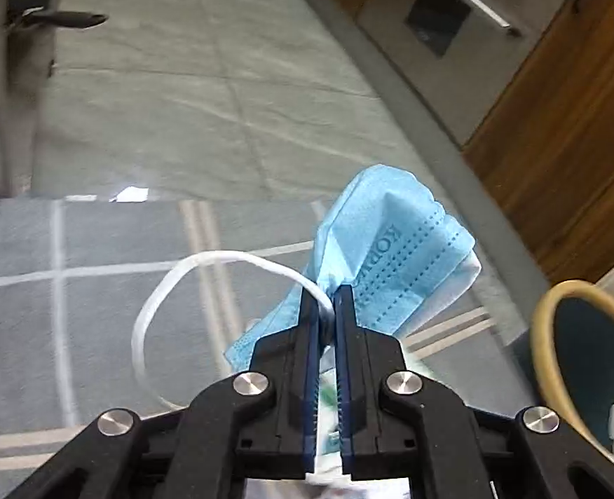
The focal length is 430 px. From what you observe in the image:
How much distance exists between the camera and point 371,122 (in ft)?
3.44

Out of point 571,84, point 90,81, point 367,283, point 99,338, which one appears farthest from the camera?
point 90,81

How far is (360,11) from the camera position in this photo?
45.80 inches

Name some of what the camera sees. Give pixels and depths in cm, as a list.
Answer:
- grey checked table [4,357]: 22.9 cm
- blue face mask [389,249]: 12.7 cm

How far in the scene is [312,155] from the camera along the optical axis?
87.1 centimetres

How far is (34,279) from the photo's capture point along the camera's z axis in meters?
0.27

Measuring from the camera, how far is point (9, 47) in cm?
55.2

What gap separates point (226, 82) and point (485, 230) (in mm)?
663

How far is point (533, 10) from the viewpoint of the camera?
0.67 m

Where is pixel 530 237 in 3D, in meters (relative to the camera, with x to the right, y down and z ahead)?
(0.433, -0.015, 0.759)

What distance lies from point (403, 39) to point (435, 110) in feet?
0.79

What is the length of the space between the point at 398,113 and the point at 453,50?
0.24 metres

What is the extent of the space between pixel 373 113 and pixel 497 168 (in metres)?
0.40

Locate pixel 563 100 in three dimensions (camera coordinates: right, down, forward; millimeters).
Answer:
(471, -262, 655)

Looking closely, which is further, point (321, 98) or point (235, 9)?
point (235, 9)

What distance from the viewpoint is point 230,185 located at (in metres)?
0.73

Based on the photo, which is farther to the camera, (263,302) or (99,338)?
(263,302)

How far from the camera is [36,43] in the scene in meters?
0.59
